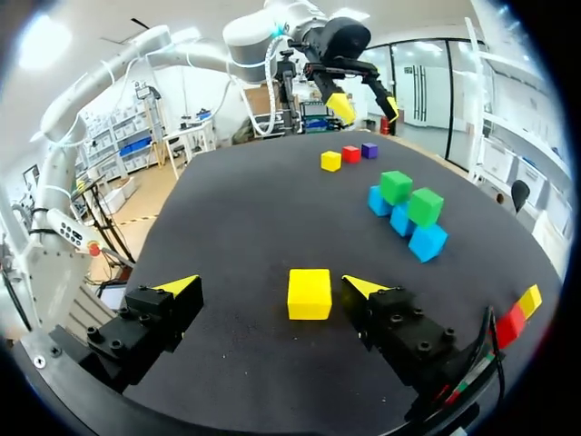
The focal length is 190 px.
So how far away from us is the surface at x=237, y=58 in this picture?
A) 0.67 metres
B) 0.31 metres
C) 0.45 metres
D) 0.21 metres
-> B
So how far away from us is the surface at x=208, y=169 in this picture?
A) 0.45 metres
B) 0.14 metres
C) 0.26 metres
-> A
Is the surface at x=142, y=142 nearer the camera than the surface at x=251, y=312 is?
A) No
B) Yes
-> A
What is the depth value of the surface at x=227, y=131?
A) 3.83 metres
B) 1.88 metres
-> A
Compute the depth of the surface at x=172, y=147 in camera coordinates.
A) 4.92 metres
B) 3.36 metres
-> B
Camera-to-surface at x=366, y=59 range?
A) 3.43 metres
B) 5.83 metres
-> A
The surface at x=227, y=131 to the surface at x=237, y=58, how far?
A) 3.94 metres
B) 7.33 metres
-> A
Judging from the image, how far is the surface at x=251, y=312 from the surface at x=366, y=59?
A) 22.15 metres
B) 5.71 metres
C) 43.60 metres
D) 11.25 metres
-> B
